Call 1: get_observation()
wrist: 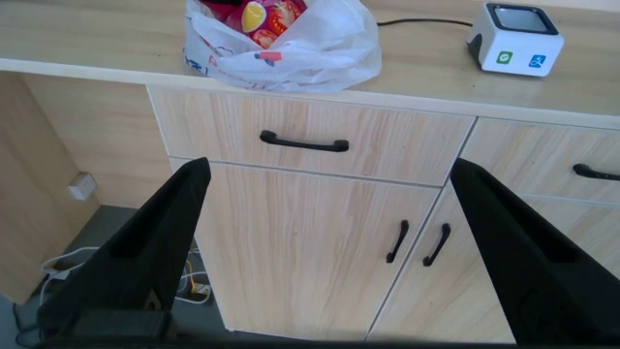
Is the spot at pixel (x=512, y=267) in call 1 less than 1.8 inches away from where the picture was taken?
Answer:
No.
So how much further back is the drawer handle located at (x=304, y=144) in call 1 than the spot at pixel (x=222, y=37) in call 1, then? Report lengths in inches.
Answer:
About 3.5 inches.
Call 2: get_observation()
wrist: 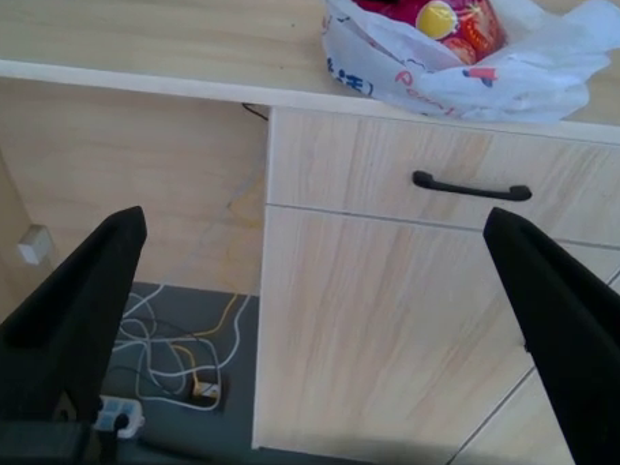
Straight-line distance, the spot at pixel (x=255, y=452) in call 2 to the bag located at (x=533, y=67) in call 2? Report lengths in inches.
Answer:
About 40.0 inches.
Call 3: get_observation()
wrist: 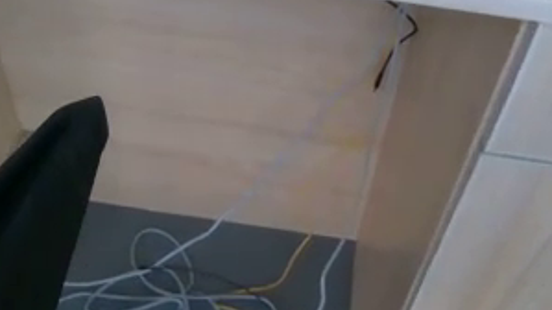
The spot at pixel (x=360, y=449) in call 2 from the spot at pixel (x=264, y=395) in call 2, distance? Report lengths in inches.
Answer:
About 11.8 inches.
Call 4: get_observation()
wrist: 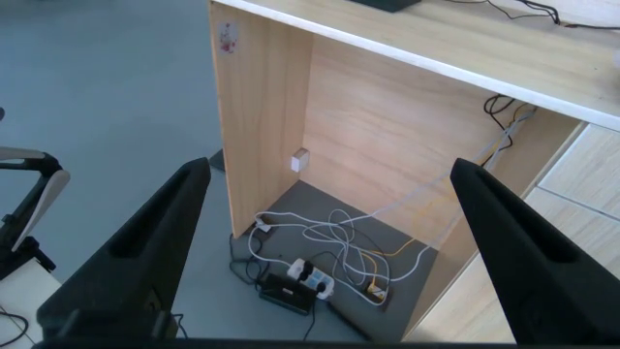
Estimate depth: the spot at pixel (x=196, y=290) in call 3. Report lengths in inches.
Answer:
About 48.6 inches.
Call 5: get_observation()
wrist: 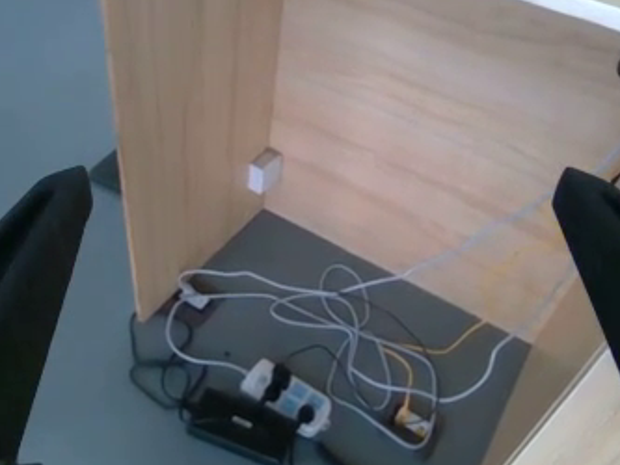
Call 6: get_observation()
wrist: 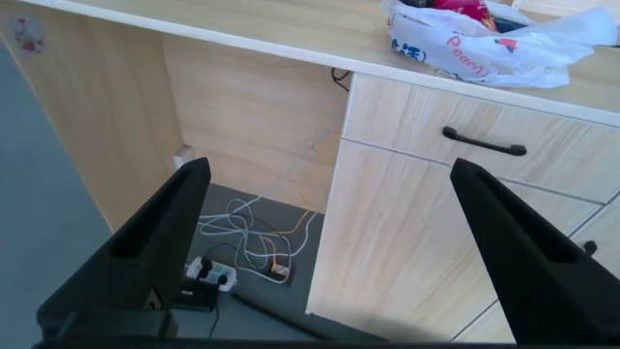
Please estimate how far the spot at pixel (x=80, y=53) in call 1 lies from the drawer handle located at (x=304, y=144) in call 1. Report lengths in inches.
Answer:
About 13.8 inches.
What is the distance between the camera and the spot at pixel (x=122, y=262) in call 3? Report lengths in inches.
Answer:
About 49.9 inches.
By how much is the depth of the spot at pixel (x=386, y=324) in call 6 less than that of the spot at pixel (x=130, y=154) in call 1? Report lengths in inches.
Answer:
6.0 inches.
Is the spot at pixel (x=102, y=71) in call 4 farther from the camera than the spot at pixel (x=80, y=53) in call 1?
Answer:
Yes.
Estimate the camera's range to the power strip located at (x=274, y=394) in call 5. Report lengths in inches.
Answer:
About 47.0 inches.
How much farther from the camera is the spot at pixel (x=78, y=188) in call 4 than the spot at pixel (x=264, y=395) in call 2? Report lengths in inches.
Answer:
21.0 inches.
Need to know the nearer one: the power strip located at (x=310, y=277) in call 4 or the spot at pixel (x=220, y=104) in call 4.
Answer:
The spot at pixel (x=220, y=104) in call 4.
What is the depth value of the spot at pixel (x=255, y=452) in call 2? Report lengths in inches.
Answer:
About 42.2 inches.
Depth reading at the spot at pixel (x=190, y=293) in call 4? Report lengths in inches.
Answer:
About 44.5 inches.
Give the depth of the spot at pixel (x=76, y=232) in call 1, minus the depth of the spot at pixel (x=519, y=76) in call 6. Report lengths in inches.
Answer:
33.4 inches.
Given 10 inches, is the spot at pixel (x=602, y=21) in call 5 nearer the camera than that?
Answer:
No.
